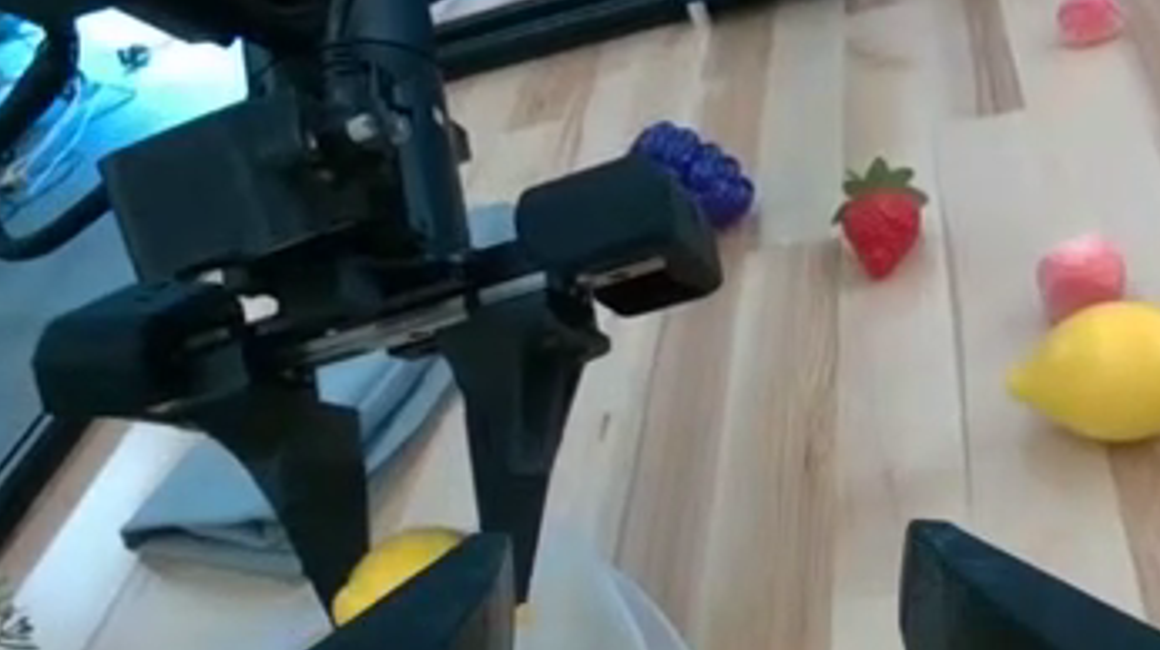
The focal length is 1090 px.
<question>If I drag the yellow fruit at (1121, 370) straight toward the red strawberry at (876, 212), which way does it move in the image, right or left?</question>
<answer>Left.</answer>
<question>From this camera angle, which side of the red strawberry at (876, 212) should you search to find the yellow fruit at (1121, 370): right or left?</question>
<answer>Right.</answer>
